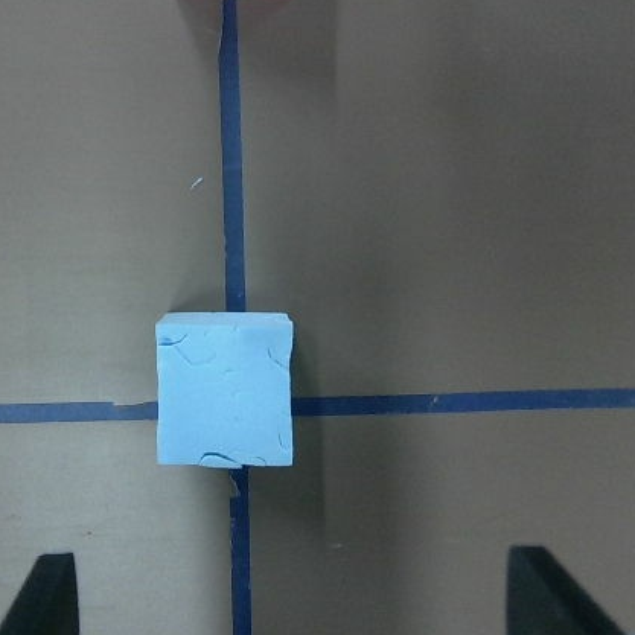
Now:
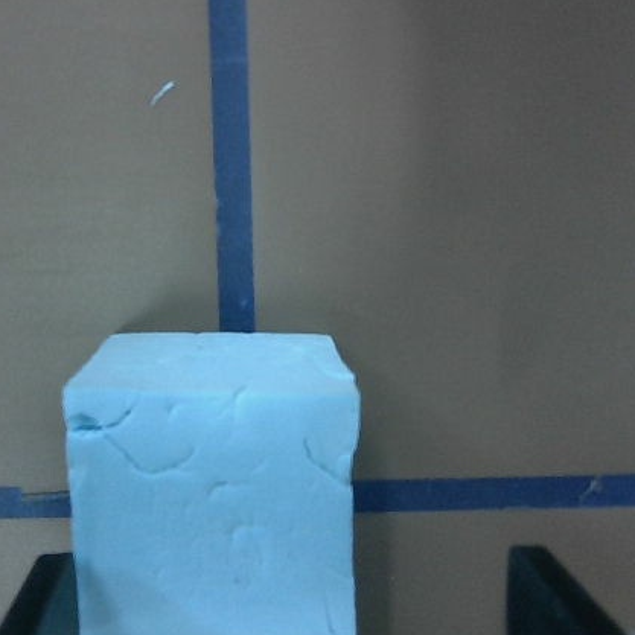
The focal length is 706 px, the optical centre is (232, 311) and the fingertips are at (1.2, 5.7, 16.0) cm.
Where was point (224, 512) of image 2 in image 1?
[230, 384]
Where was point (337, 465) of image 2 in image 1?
[283, 360]
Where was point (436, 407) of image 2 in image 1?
[345, 354]
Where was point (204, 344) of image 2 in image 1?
[218, 315]
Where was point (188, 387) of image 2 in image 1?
[213, 324]
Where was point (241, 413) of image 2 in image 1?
[238, 335]
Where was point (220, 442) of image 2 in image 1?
[229, 349]
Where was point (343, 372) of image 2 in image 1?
[288, 321]
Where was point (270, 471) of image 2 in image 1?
[251, 364]
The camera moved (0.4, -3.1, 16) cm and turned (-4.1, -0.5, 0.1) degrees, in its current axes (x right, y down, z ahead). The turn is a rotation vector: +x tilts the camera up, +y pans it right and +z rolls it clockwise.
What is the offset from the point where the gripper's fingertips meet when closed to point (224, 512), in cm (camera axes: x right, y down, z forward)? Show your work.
In image 1: (230, 384)
Lens distortion: small
Corrected for the turn = (230, 384) rotated by (4.1, 0.5, -0.1) degrees = (236, 333)
Parallax in y = 333 - 512 = -179 px
Pixels from centre = 333 - 311 = 22 px
Depth = (focal length * move down - pixels from centre * move ahead) / parallax = (706 * (-3.1) - 22 * 16) / (-179) = (-2188.6 - 352) / (-179) = -2540.6 / (-179) = 14.2 cm
Right of the camera = (x - centre x) * depth / focal length = (224 - 232) * 14.2 / 706 = -0.2 cm
Down from the camera = (y - centre y) * depth / focal length = (512 - 311) * 14.2 / 706 = 4.0 cm
From the fingertips = (right, down, depth) - fingertips = (-0.2, 4.0, 14.2) - (1.2, 5.7, 16.0) = (-1.4, -1.7, -1.8) cm
Between the fingers? no
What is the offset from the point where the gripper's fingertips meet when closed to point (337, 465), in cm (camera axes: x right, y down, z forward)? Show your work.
In image 1: (283, 360)
Lens distortion: small
Corrected for the turn = (283, 360) rotated by (4.1, 0.5, -0.1) degrees = (289, 309)
Parallax in y = 309 - 465 = -156 px
Pixels from centre = 309 - 311 = -2 px
Depth = (focal length * move down - pixels from centre * move ahead) / parallax = (706 * (-3.1) - (-2) * 16) / (-156) = (-2188.6 - (-32)) / (-156) = -2156.6 / (-156) = 13.8 cm
Right of the camera = (x - centre x) * depth / focal length = (337 - 232) * 13.8 / 706 = 2.1 cm
Down from the camera = (y - centre y) * depth / focal length = (465 - 311) * 13.8 / 706 = 3.0 cm
From the fingertips = (right, down, depth) - fingertips = (2.1, 3.0, 13.8) - (1.2, 5.7, 16.0) = (0.9, -2.7, -2.2) cm
Between the fingers? no
